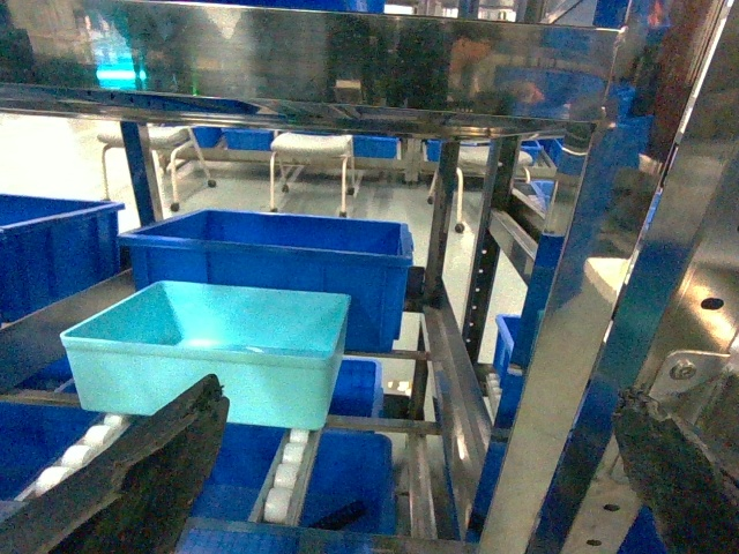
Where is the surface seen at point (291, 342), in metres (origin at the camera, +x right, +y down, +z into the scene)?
(-0.141, 0.094, 0.763)

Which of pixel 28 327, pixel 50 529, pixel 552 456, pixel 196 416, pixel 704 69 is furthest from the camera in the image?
pixel 28 327

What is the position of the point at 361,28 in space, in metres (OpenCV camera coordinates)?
(-0.007, -0.107, 0.193)

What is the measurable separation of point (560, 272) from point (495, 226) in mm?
674

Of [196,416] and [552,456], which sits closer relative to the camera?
[196,416]

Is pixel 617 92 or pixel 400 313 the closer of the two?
pixel 617 92

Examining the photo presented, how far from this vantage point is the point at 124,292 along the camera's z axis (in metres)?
0.940

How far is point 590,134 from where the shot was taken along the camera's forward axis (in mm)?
206

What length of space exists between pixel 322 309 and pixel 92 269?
0.586 m

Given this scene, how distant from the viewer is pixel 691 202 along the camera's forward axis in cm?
22.0

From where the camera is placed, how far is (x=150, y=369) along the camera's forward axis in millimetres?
538

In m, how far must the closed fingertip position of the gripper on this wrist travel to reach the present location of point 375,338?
0.699

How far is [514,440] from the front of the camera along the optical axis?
295 mm

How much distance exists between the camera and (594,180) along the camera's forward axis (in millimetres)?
215

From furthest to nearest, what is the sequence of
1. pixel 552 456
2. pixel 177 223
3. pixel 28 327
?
pixel 177 223 → pixel 28 327 → pixel 552 456

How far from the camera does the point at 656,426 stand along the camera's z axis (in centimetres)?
8.7

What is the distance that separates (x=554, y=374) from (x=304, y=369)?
32.4 cm

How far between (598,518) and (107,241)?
1.072 m

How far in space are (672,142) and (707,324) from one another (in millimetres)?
141

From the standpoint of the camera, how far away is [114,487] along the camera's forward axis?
6.7 centimetres

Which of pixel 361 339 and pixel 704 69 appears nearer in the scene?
pixel 704 69

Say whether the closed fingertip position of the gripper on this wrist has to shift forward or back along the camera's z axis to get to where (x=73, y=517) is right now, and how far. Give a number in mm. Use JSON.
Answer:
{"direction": "back", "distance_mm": 39}

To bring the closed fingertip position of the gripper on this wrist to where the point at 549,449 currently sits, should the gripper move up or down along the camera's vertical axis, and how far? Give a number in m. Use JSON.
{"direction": "down", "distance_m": 0.084}

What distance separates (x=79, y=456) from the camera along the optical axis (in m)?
0.497

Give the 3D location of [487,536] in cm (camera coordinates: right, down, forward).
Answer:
(8.4, 19.1, 35.0)

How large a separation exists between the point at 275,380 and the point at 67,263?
0.641 meters

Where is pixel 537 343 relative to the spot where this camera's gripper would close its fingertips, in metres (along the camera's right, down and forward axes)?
(0.081, 0.010, 0.160)
